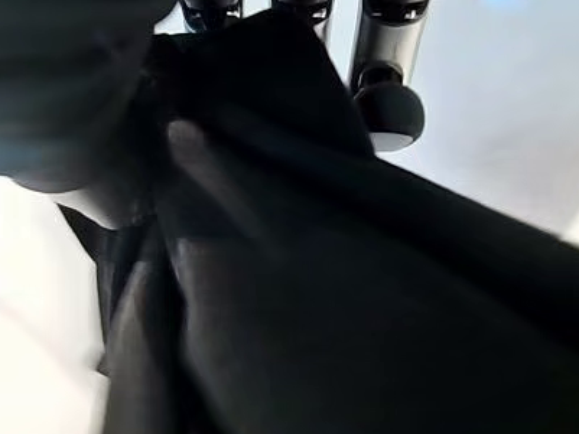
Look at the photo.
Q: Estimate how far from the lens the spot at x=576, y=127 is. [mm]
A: It's about 510 millimetres away.
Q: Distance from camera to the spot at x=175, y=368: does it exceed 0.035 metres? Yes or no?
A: yes
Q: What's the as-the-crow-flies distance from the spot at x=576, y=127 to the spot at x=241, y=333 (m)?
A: It's about 0.553 metres.
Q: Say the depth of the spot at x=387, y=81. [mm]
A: Roughly 115 millimetres.
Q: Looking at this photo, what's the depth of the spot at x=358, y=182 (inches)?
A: Roughly 2.9 inches from the viewpoint.
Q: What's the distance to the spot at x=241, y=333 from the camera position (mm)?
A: The camera is 61 millimetres from the spot at x=241, y=333.
